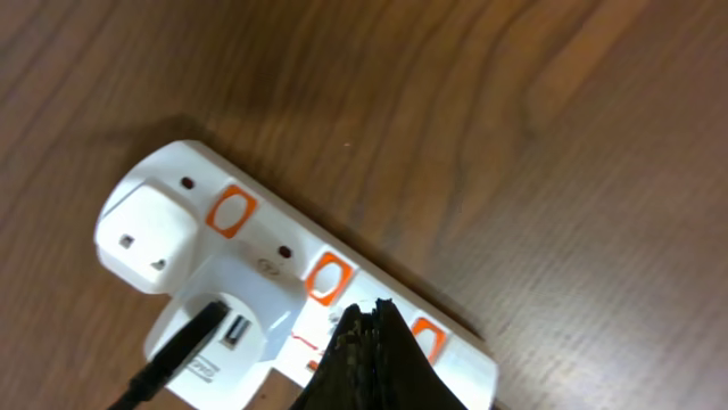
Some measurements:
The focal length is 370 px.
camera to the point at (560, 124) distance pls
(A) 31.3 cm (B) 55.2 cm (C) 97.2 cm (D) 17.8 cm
(D) 17.8 cm
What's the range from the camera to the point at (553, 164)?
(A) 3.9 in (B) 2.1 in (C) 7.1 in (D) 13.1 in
(C) 7.1 in
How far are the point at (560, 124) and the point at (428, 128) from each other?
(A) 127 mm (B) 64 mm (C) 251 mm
(B) 64 mm
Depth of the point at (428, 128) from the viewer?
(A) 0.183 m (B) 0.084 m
(A) 0.183 m
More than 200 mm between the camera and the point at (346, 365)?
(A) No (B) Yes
(A) No
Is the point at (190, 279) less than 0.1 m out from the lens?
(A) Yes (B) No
(B) No
